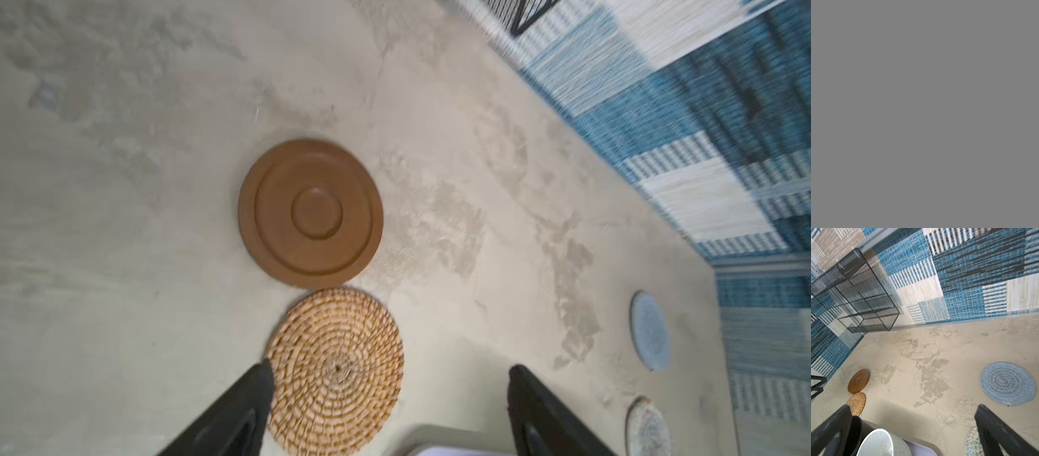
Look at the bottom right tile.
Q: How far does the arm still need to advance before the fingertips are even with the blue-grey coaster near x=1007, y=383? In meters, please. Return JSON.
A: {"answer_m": 0.165}
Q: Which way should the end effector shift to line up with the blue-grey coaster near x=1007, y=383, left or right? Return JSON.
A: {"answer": "right"}
